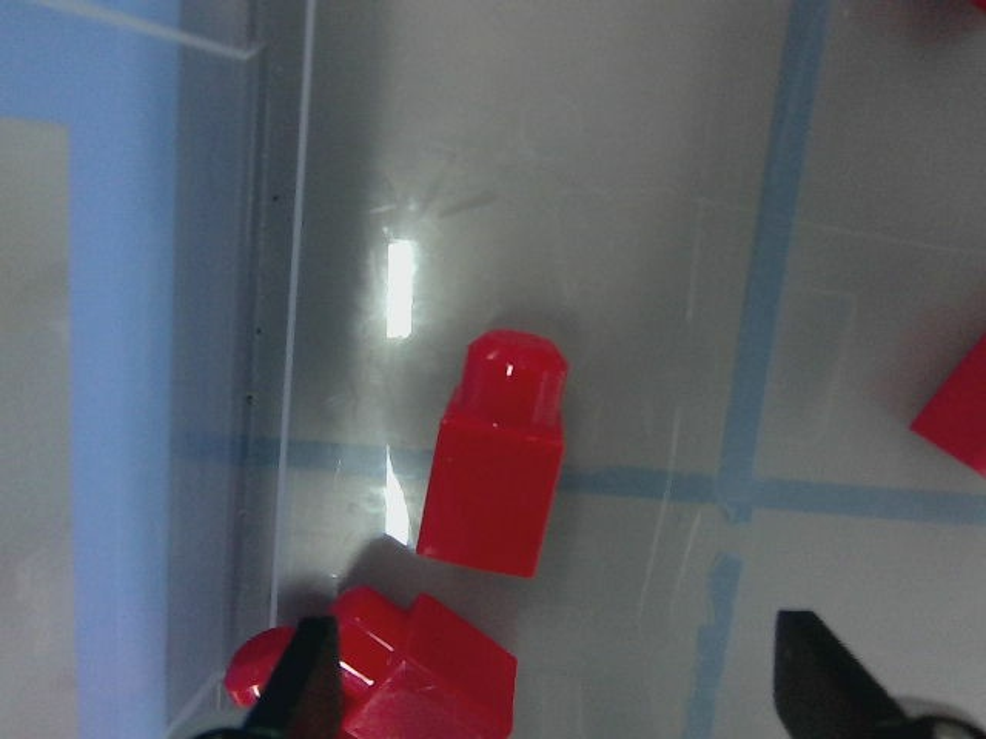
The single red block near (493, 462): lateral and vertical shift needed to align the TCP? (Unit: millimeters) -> 13 mm to the left / 34 mm up.
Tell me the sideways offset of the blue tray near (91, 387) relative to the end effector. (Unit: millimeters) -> 98 mm to the left.
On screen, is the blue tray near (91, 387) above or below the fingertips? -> Above.
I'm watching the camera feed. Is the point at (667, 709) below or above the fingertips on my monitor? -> Below.
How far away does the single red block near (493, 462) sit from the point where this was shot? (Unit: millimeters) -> 174 mm.
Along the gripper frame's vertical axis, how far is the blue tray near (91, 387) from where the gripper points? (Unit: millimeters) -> 55 mm up.
